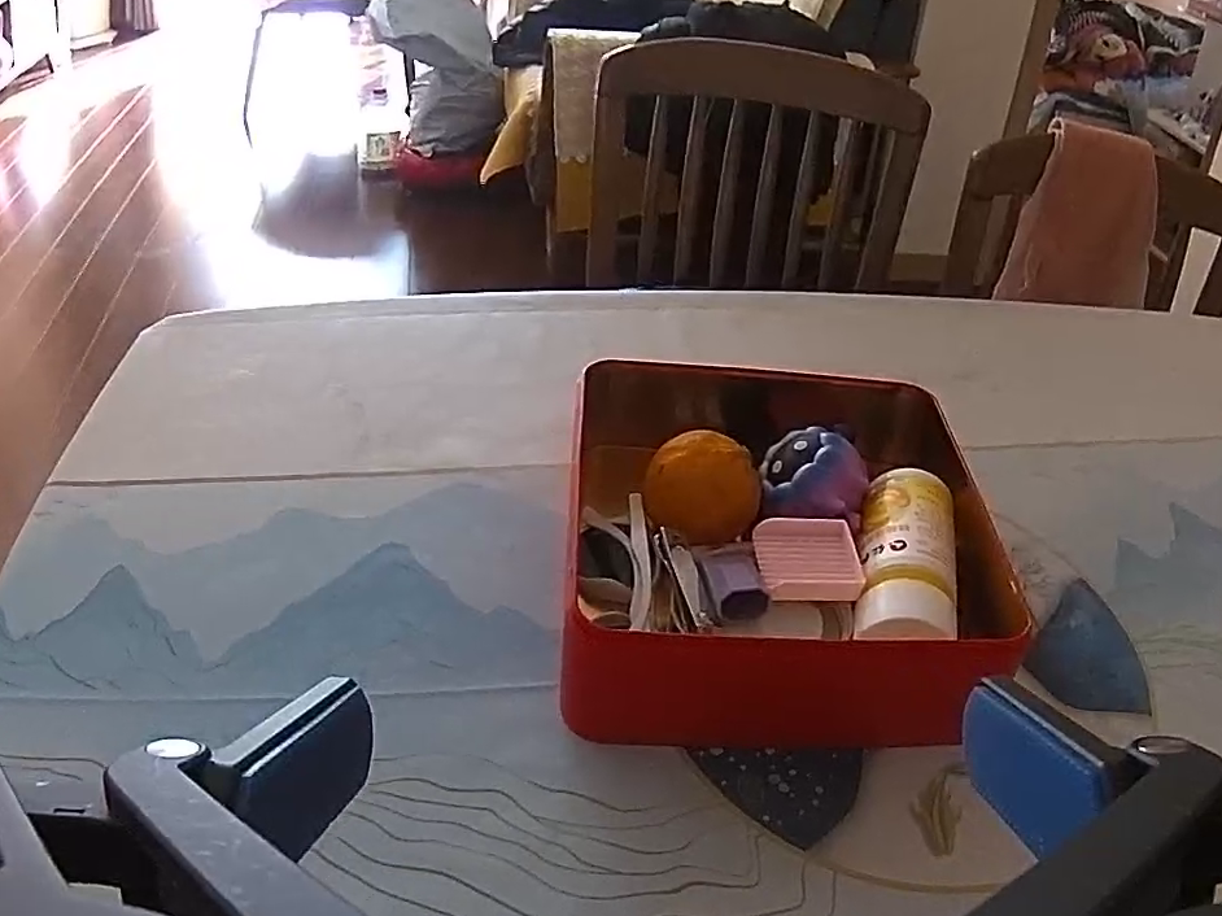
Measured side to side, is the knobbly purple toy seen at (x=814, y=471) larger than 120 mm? no
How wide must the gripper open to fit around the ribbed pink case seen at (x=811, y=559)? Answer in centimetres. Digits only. 4.4
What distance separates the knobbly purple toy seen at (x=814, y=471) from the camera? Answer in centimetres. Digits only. 44.1
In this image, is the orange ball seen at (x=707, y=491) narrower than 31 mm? no
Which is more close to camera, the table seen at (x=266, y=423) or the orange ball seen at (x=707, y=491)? orange ball
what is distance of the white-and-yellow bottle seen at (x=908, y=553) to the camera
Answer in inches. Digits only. 15.8
